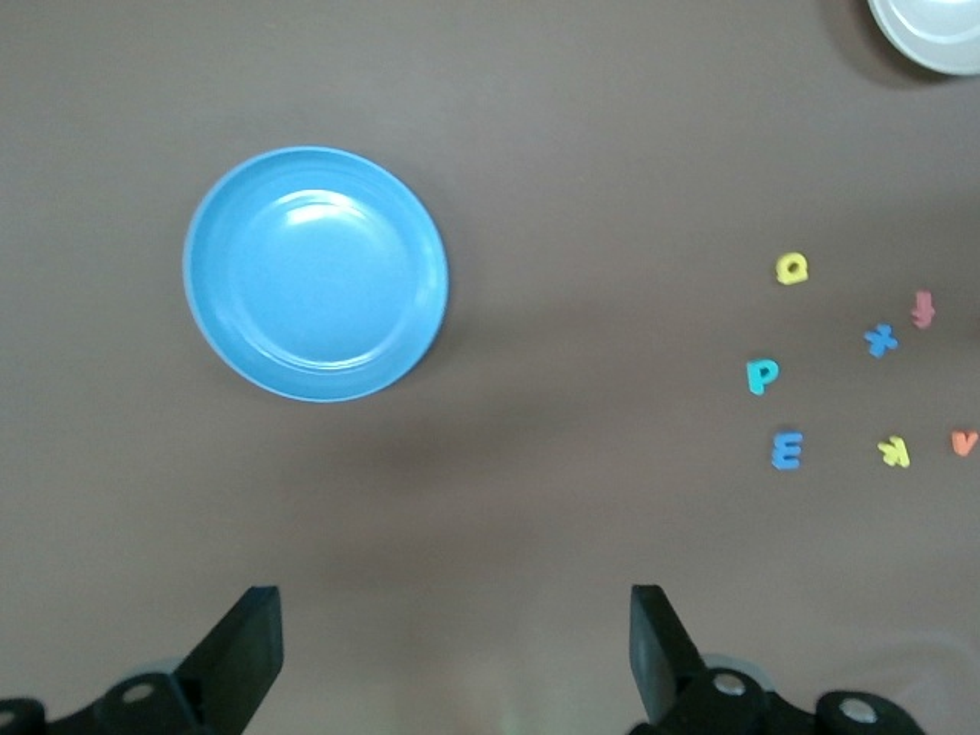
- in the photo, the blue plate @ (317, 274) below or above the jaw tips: above
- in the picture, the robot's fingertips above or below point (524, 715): above
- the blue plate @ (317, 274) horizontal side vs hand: left
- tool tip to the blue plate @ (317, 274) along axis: 318 mm
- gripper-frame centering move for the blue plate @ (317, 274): 131 mm to the left, 114 mm up
